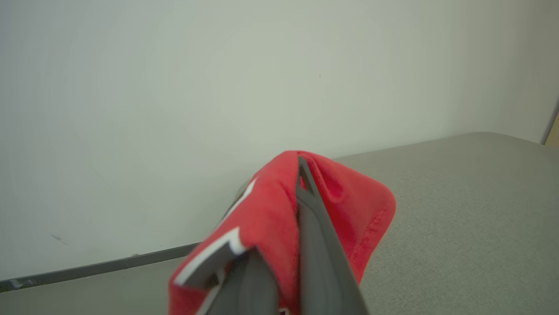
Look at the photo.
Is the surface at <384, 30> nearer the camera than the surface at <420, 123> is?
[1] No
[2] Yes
[2] Yes
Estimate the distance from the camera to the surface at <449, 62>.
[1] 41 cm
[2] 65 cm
[2] 65 cm
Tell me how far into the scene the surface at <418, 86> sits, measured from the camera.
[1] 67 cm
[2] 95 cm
[1] 67 cm
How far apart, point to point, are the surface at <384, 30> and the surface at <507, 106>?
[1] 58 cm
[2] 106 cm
[1] 58 cm
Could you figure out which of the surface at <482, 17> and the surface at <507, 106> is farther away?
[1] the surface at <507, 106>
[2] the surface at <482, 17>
[1] the surface at <507, 106>
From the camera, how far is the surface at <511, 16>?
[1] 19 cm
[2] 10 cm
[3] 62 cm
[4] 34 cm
[3] 62 cm
